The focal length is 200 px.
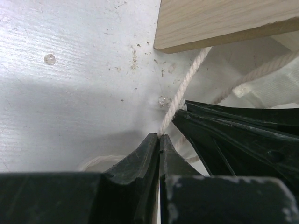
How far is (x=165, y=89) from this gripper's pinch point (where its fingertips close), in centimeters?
5.6

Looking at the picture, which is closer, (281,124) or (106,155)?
(281,124)

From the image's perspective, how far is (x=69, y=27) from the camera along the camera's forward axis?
14.4 centimetres

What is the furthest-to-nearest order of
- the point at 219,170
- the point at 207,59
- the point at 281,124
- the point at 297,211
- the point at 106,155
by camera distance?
the point at 207,59
the point at 106,155
the point at 219,170
the point at 281,124
the point at 297,211

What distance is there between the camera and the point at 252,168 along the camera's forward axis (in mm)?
113

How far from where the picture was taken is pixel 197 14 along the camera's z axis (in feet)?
0.430

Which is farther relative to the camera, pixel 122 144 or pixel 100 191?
pixel 122 144

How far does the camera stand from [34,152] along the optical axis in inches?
5.60

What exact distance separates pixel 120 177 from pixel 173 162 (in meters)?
0.027

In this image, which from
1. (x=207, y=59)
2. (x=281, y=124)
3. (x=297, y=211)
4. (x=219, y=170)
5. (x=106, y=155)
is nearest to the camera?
(x=297, y=211)

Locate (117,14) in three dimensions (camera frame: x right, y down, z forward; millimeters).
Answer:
(-24, -75, 159)

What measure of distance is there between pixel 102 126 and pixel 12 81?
65mm

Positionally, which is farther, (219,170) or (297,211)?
(219,170)

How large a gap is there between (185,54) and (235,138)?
106mm

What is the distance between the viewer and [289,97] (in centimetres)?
12.0

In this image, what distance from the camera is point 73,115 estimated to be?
0.152 m

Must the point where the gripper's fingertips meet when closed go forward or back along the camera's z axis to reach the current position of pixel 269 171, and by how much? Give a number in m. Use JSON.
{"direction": "back", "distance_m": 0.047}

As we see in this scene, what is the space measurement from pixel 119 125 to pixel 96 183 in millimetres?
135

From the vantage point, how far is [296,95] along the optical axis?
0.386 feet

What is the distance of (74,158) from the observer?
0.156 m

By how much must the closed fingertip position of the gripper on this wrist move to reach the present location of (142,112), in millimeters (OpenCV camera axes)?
(-13, -19, 30)

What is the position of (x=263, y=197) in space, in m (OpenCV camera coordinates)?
(0.017, 0.013, 0.029)

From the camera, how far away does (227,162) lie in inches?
5.05

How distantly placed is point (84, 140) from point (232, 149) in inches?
4.23

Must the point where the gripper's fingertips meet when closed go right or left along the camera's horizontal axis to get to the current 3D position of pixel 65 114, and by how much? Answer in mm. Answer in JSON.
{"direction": "left", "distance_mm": 67}

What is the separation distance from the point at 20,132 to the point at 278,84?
0.165 metres

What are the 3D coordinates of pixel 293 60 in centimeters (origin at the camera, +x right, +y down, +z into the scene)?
(7.7, -2.8, 10.1)
